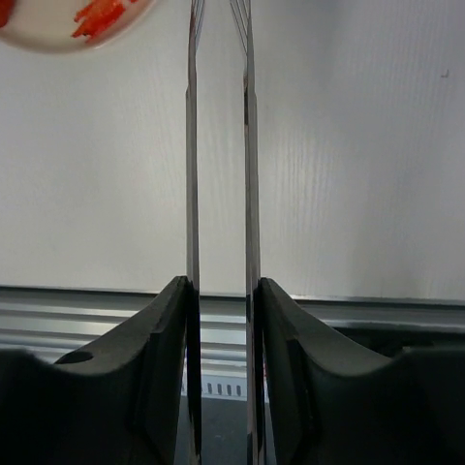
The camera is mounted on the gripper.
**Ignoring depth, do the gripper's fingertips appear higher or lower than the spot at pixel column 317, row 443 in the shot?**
higher

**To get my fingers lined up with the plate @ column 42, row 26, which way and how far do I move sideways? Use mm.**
left 126 mm

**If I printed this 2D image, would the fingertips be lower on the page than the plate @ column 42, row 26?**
yes

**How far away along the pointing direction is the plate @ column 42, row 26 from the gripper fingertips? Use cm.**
19.9 cm

